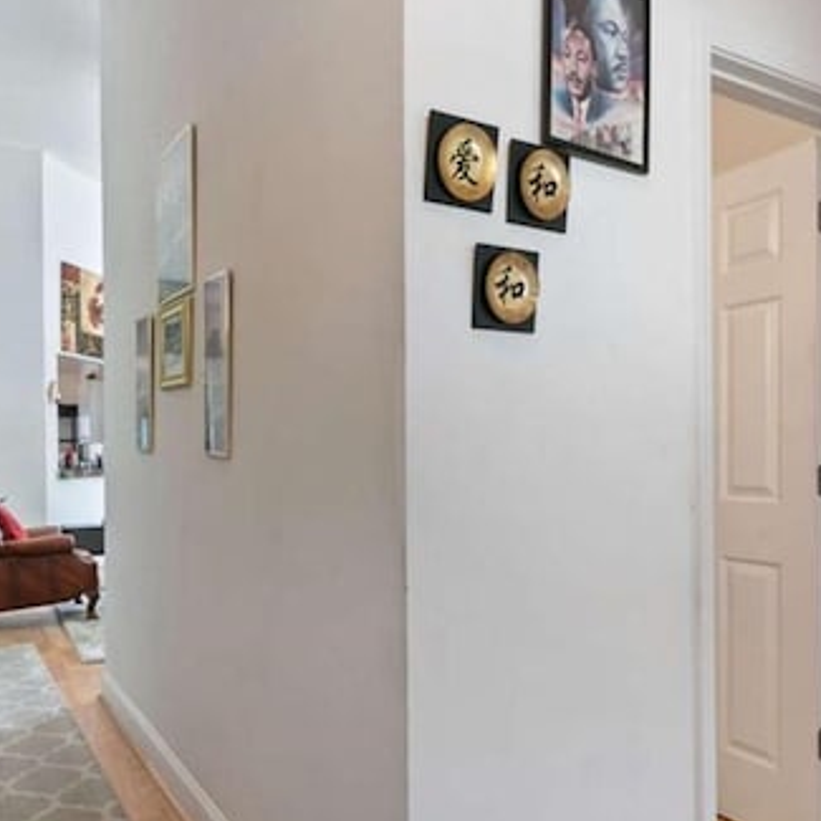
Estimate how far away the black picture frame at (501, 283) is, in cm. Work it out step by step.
Opposite edges: (505, 247), (505, 332)
Real size ≈ 15.2 cm
Size in pixels = 332 - 247 = 85 px
Focal length ≈ 770 px
Depth = focal length * real size / size in pixels = 770 * 15.2 / 85 = 137.7 cm
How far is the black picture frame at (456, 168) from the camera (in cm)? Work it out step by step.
Opposite edges: (458, 116), (459, 208)
Real size ≈ 16.0 cm
Size in pixels = sqrt((459 - 458)^2 + (208 - 116)^2) = 92 px
Depth = focal length * real size / size in pixels = 770 * 16.0 / 92 = 133.9 cm
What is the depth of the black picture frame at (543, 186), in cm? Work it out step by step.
Opposite edges: (538, 143), (538, 229)
Real size ≈ 15.7 cm
Size in pixels = 229 - 143 = 86 px
Depth = focal length * real size / size in pixels = 770 * 15.7 / 86 = 140.6 cm
